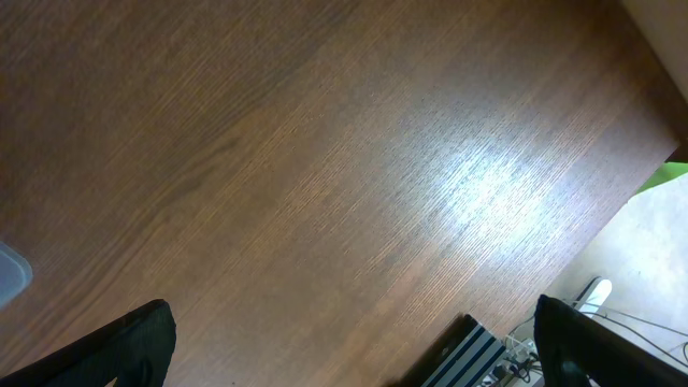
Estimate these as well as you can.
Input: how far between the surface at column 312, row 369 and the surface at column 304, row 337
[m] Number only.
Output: 0.041
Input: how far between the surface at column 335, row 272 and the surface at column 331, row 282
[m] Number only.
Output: 0.012
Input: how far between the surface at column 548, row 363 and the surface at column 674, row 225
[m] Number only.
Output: 1.784
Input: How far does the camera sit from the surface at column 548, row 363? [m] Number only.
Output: 0.081
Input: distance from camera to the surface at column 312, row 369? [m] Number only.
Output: 0.386
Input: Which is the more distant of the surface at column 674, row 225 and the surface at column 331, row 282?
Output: surface at column 674, row 225
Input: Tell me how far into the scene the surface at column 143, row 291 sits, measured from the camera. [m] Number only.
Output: 0.337
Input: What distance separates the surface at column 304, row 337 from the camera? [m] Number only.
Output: 0.377
